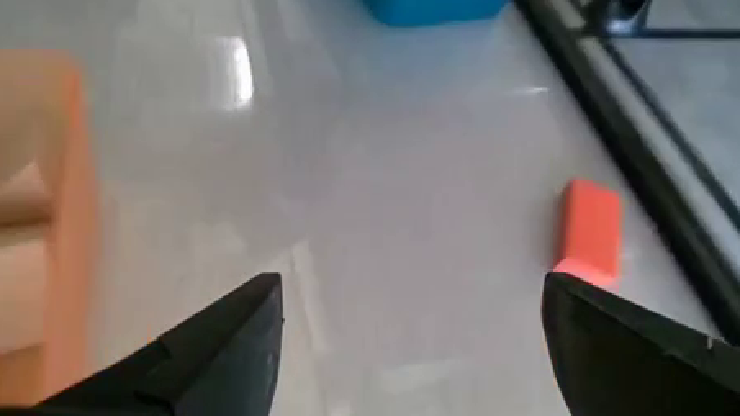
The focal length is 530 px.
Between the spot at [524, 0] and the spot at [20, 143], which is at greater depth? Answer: Between the spot at [20, 143] and the spot at [524, 0], the one that lies farther from the camera is the spot at [524, 0].
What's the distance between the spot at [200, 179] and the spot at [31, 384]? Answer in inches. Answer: The estimated distance from the spot at [31, 384] to the spot at [200, 179] is 4.7 inches.
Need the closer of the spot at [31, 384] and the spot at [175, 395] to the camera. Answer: Between the spot at [175, 395] and the spot at [31, 384], the nearer to the camera turns out to be the spot at [175, 395].
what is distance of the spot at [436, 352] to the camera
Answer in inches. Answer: The z-distance from the camera to the spot at [436, 352] is 9.6 inches.
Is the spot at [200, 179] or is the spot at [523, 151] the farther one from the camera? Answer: Depth comparison of the spot at [200, 179] and the spot at [523, 151]: the farther is the spot at [523, 151].
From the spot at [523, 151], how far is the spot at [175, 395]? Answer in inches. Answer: distance from the spot at [523, 151] to the spot at [175, 395] is roughly 12.1 inches
